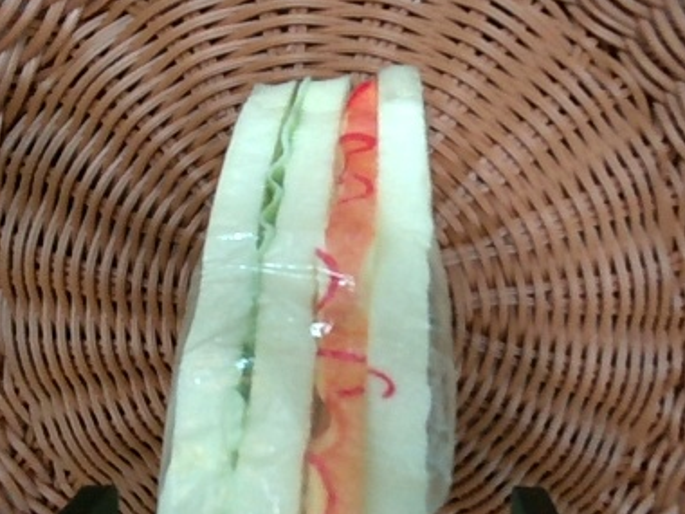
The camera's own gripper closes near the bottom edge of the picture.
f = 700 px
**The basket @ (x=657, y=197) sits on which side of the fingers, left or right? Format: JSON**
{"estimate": "right"}

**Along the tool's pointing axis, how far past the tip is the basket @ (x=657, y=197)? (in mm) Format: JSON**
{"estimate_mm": 49}

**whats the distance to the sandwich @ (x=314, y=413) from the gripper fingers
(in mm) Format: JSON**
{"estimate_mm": 44}

